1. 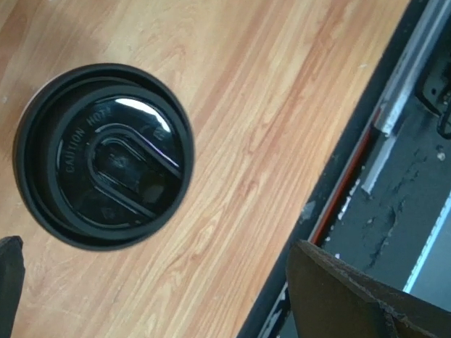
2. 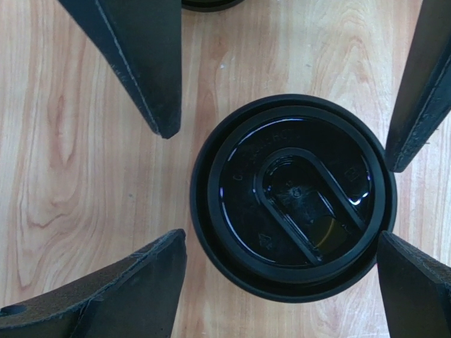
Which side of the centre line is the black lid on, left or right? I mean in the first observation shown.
Left.
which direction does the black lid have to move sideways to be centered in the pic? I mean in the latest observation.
Left.
